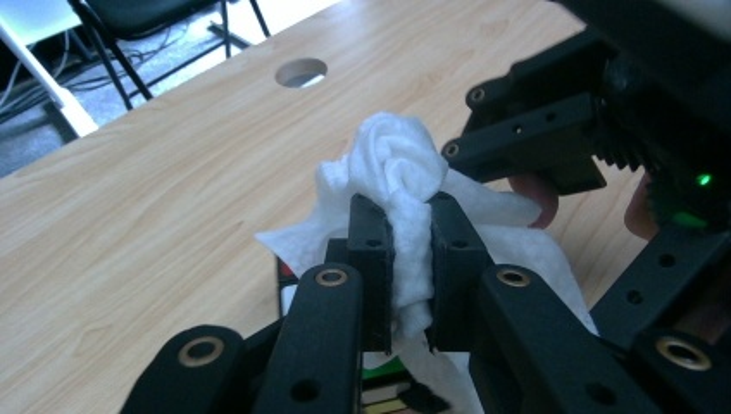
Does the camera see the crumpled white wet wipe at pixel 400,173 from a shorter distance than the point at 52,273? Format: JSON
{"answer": true}
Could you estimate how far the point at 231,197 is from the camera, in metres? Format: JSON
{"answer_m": 0.260}
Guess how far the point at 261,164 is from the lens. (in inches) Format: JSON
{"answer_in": 11.0}
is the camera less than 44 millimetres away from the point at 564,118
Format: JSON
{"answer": false}
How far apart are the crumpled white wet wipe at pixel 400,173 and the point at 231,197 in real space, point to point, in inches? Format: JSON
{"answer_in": 7.6}
